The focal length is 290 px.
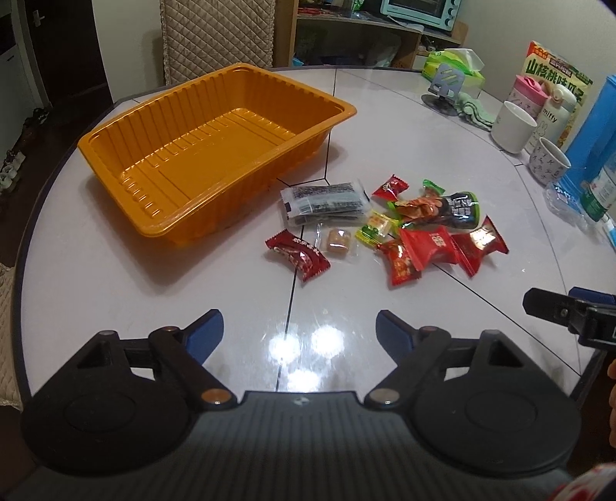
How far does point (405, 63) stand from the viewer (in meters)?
1.081

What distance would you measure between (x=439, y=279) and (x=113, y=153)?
403 mm

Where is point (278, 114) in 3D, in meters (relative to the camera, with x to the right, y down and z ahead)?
(-0.031, -0.183, 0.378)

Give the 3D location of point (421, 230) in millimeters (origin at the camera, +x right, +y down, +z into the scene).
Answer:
(133, -14, 297)

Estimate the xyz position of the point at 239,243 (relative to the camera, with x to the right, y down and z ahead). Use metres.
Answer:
(-0.059, 0.000, 0.272)

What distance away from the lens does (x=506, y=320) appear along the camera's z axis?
0.804 feet

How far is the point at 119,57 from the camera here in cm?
89.2

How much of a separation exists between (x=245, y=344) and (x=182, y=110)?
1.021 feet

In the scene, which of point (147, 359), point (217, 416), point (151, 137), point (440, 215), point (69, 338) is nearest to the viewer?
point (217, 416)

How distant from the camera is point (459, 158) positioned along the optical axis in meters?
0.403

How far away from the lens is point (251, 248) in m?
0.269

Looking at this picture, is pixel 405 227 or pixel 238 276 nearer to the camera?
pixel 238 276

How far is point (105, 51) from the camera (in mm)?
829

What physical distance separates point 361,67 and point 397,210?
48.6cm

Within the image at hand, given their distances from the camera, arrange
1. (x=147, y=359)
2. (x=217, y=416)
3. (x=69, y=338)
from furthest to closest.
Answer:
(x=69, y=338), (x=147, y=359), (x=217, y=416)

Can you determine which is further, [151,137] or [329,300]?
[151,137]

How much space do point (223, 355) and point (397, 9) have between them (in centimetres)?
136.9

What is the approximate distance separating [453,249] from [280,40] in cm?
102.3

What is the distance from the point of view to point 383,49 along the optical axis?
3.624ft

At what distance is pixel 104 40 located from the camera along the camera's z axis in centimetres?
78.4

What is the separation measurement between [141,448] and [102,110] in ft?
8.313

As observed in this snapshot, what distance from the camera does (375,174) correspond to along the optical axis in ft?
1.150

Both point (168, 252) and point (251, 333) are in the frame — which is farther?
point (168, 252)
